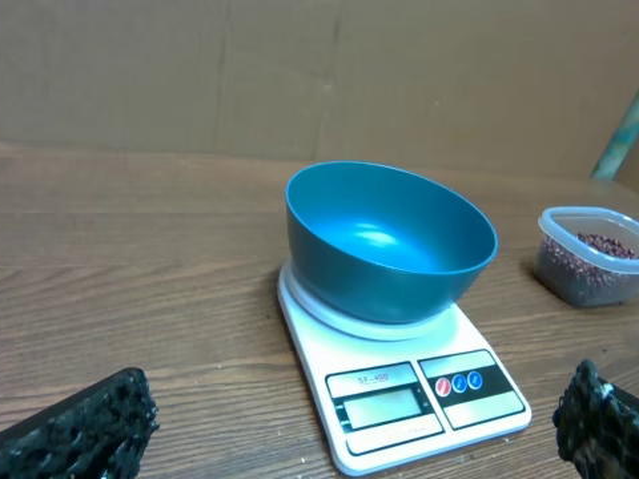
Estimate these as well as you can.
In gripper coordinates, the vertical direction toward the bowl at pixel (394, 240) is down.
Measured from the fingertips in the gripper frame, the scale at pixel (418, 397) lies 1.4 inches right, 6.0 inches down and 5.8 inches forward.
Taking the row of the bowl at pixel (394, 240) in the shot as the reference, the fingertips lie below it.
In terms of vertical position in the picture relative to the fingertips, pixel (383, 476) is further down.
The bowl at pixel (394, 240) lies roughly 12.8 inches from the fingertips.
